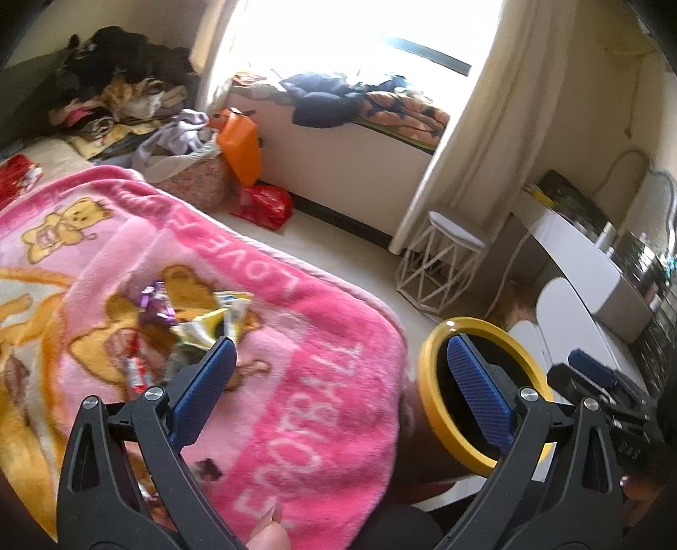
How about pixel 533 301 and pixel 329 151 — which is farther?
pixel 329 151

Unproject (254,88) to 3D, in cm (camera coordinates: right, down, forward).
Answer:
(-53.8, -114.8, 129.9)

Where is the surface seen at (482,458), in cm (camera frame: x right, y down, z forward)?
(15.4, 20.2, 19.2)

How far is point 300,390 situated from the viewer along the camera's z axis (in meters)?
0.242

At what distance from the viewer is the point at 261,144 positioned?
1467 mm

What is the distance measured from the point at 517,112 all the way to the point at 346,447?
4.755ft

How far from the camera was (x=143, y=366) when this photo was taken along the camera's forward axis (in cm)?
17.9

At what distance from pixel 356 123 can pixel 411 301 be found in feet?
3.238

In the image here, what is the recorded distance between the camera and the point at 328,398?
0.244 metres

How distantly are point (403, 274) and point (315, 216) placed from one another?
0.697m

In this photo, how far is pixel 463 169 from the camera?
44.47 inches

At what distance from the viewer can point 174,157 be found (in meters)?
1.015

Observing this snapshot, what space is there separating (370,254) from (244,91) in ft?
4.415

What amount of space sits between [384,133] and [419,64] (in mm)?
974

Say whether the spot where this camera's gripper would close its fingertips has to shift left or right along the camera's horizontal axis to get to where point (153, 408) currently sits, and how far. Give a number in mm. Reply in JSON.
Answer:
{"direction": "left", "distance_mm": 56}

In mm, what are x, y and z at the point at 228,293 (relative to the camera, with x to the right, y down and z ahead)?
(-132, 29, 293)

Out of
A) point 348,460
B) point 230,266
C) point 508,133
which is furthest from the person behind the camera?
point 508,133

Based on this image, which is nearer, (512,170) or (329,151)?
(512,170)

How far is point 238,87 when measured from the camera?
1323mm

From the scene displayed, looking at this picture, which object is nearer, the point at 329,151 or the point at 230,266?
the point at 230,266

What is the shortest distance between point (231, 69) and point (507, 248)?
2.047 metres

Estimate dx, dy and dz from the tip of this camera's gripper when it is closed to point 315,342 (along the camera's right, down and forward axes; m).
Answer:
(-0.028, 0.051, 0.169)

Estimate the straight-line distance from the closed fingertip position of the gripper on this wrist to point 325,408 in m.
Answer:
0.147

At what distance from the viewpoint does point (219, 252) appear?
0.346m

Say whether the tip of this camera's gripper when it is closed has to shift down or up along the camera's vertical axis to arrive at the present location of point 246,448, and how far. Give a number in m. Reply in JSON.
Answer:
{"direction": "down", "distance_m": 0.117}

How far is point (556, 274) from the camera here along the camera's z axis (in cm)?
106.2

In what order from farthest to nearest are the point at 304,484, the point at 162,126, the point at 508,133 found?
1. the point at 162,126
2. the point at 508,133
3. the point at 304,484
